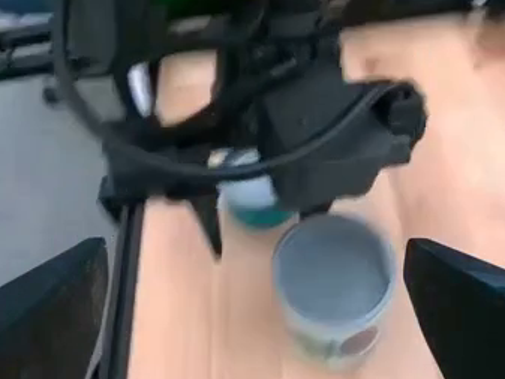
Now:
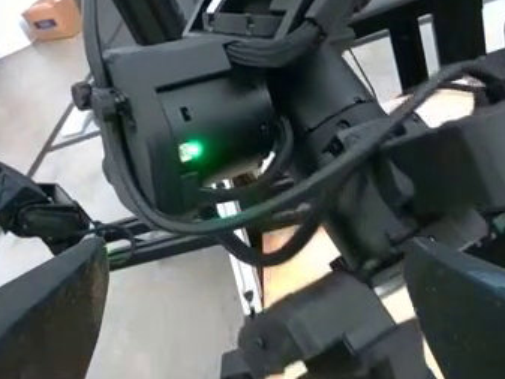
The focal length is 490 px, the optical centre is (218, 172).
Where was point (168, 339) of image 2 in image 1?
[56, 187]
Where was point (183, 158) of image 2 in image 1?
moved
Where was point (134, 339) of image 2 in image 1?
[19, 184]
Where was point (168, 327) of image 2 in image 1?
[57, 175]
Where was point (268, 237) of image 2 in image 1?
[166, 61]
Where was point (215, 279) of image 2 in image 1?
hidden
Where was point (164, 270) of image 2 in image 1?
[56, 118]
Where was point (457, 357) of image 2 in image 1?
on the gripper
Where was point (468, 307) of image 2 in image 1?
on the gripper
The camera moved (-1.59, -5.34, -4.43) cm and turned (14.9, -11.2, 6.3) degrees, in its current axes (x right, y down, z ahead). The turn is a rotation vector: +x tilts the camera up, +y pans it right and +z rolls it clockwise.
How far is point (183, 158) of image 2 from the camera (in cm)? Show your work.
Match in image 1: it moved, so can't triangulate
Depth: about 19.0 cm
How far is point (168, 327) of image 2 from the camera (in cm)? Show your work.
Match in image 1: (57, 175)
Lens distortion: small
Corrected for the turn = (57, 175) rotated by (-14.9, 11.2, -6.3) degrees = (162, 315)
Disparity in y = 315 - 327 = -12 px
Pixels from centre = 315 - 172 = 143 px
Depth = (focal length * move down - pixels from centre * move ahead) / disparity = (490 * (-5.34) - 143 * (-4.43)) / (-12) = (-2616.6 - (-633.49)) / (-12) = -1983.11 / (-12) = 165.3 cm
